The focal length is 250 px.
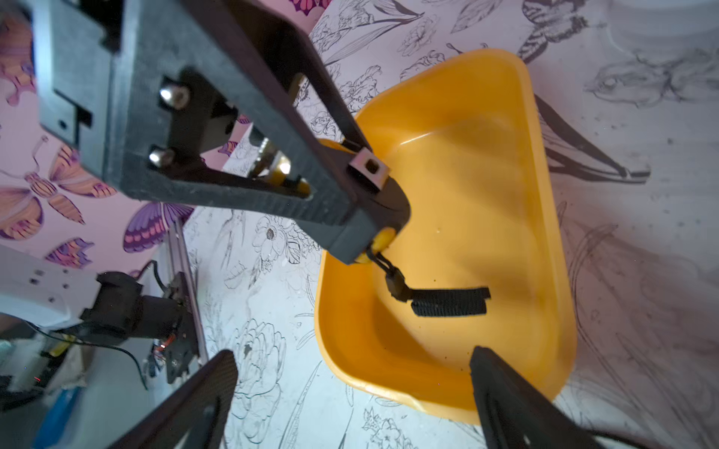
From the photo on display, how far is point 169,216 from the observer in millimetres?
669

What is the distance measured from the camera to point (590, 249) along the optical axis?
0.170 metres

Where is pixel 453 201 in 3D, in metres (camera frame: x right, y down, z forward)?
(0.094, -0.016, 0.238)

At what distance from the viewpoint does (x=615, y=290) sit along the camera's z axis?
15.6cm

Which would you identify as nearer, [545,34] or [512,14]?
[545,34]

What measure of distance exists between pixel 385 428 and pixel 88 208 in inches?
29.54

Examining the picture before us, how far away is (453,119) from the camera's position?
25.6cm

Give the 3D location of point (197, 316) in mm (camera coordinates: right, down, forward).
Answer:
(-269, 156, 437)

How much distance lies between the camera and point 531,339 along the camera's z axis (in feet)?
0.557

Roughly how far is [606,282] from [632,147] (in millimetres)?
93

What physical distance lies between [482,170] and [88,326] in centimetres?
50.9

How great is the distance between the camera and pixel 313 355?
0.269 meters

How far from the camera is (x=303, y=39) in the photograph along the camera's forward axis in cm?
12.6

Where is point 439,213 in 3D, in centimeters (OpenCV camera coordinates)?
(8.2, -0.6, 24.0)

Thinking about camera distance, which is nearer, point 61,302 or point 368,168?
point 368,168

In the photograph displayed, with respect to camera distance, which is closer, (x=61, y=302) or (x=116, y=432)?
(x=61, y=302)

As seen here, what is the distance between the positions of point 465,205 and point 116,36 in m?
0.233

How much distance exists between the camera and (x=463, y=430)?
0.573ft

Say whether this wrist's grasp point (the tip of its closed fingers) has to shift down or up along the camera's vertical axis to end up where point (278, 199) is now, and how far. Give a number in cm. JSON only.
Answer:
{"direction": "up", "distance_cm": 5.7}

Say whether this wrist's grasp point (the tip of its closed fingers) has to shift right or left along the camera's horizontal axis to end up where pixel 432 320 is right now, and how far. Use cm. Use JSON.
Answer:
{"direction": "right", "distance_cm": 6.5}

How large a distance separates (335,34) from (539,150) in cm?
51.2

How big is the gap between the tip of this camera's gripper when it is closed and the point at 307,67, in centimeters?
13.0

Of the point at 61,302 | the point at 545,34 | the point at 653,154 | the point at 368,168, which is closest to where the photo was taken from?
the point at 368,168

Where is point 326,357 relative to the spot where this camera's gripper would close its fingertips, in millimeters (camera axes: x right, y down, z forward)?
(-20, 41, 86)

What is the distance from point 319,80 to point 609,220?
0.673 feet

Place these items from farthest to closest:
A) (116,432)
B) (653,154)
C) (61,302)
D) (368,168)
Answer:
(116,432)
(61,302)
(653,154)
(368,168)

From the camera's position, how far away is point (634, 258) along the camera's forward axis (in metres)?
0.157
